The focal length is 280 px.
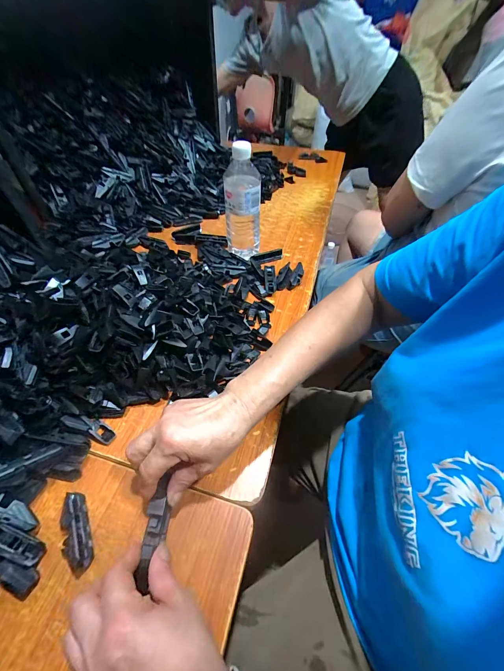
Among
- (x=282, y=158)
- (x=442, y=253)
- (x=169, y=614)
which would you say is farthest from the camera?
(x=282, y=158)

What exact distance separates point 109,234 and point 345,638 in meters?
0.76

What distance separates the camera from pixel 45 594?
0.874ft

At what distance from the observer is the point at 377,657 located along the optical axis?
26.9cm

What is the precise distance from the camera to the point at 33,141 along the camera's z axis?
62.1cm

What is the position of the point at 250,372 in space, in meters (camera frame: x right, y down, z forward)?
(-0.002, 0.042, 0.321)

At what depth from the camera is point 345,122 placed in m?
1.11

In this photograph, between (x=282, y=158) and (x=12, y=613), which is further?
(x=282, y=158)

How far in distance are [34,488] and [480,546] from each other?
408 mm

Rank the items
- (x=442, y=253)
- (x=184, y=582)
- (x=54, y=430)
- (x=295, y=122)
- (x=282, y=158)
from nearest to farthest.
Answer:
1. (x=442, y=253)
2. (x=184, y=582)
3. (x=54, y=430)
4. (x=282, y=158)
5. (x=295, y=122)

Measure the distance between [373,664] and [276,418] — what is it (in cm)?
24.7

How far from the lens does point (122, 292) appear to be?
39.5cm

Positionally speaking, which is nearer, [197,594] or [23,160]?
[197,594]

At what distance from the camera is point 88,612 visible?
22.1 cm

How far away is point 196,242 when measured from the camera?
637 millimetres

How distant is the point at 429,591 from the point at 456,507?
57 mm

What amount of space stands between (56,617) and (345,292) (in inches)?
16.96

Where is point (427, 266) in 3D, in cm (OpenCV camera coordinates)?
(16.1, -6.4, 25.8)

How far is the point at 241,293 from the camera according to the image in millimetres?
519

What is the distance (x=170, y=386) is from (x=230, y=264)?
0.957 ft

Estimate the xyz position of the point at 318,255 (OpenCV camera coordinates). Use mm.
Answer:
(149, -180, 630)

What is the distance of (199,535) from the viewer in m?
0.30

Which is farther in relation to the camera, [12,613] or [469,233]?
[12,613]
